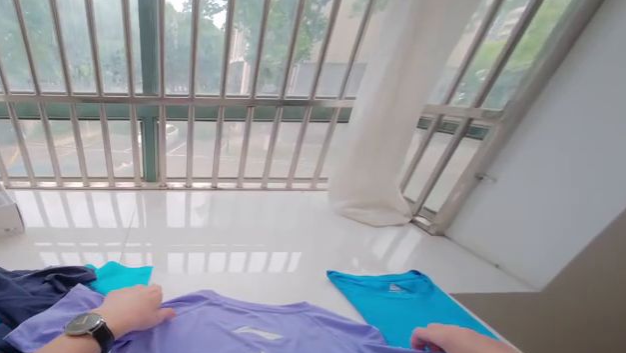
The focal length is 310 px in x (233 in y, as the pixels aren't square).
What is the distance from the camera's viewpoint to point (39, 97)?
80.8 centimetres

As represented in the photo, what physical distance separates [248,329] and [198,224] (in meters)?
0.908

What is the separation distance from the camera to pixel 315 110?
3.946 ft

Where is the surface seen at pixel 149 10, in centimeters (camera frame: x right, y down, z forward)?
(-46.4, -64.6, 89.0)

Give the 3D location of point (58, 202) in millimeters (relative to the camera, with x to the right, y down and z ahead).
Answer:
(-993, 116, 991)

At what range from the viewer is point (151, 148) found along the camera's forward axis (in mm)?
1068

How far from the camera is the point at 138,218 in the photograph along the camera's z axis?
1158mm

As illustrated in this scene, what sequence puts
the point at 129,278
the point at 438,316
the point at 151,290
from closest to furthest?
the point at 151,290, the point at 129,278, the point at 438,316

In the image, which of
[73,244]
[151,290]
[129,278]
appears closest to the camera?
[151,290]

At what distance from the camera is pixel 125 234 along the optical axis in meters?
1.176

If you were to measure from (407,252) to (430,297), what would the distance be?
533mm

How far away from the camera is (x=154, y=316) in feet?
1.121

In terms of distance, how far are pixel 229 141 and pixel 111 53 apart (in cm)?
54.6

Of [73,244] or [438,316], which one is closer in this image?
[438,316]

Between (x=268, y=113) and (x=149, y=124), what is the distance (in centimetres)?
42.2

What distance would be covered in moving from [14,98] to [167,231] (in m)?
0.872

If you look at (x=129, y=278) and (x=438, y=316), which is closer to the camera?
(x=129, y=278)

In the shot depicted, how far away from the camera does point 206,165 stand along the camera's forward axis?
1.138m

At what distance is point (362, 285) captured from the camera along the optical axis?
610 mm

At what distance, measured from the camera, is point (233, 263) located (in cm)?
143.7

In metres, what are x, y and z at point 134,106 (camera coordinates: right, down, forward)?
(-0.576, -0.326, 0.963)

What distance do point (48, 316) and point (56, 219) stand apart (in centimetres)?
105.1
